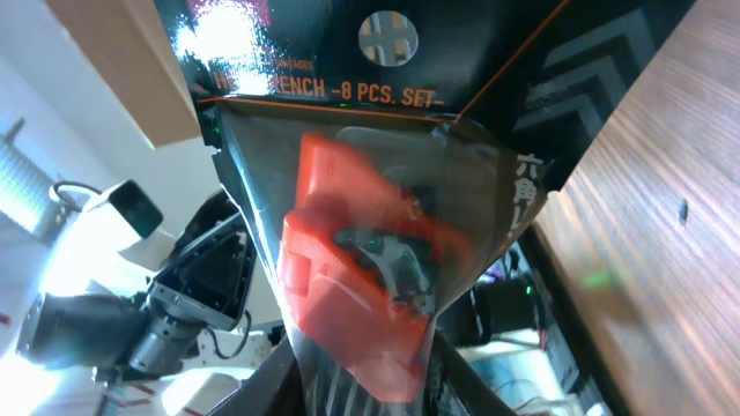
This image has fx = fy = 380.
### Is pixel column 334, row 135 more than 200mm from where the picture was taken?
No.

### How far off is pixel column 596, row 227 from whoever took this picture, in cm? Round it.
33cm.

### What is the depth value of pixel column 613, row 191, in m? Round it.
0.29m.

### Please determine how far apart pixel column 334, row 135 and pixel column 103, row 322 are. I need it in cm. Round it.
32cm.

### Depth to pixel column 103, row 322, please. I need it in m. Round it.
0.30m.

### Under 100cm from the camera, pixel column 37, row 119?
No.

